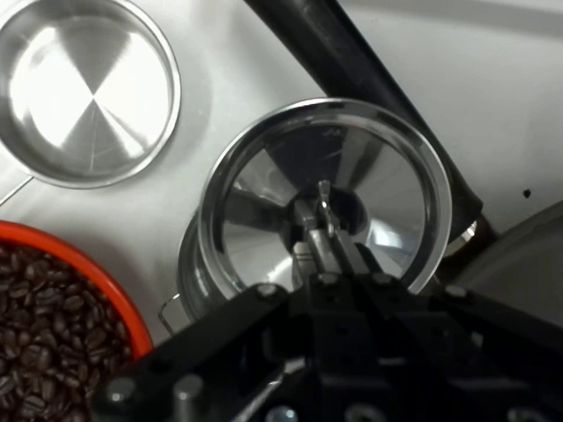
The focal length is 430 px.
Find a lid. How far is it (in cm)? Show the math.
Position in the image: (332, 139)
Opposite edges: (202, 200), (449, 193)
Apparent size = sqrt((449 - 202)**2 + (200 - 193)**2) = 247 px
True size ~ 10.3 cm
Distance = focal length * true size / apparent size = 430 * 10.3 / 247 = 17.9 cm
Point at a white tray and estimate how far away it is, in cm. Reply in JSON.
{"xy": [504, 66], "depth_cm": 25.1}
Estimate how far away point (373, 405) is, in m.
0.074
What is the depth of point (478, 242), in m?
0.209
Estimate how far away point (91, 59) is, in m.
0.237
